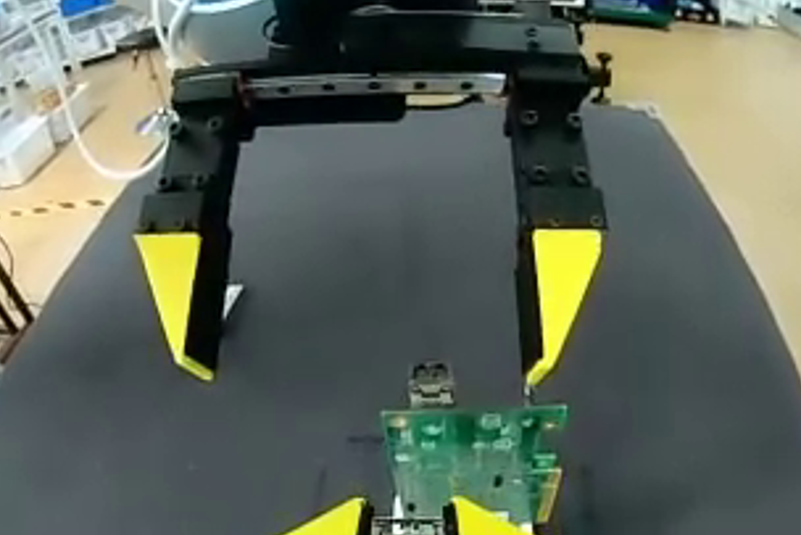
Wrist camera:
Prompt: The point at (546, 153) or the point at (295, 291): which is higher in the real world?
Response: the point at (546, 153)

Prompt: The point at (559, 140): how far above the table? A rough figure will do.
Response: about 224 mm

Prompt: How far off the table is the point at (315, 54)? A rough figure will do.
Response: about 245 mm

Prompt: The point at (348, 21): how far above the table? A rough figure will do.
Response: about 253 mm

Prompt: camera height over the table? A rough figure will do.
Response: about 298 mm

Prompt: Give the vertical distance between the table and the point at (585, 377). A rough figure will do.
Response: about 0 mm

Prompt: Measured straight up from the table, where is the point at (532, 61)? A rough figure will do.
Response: about 241 mm

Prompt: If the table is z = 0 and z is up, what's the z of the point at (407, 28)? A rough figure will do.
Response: about 250 mm

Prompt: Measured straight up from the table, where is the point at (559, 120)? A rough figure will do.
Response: about 227 mm

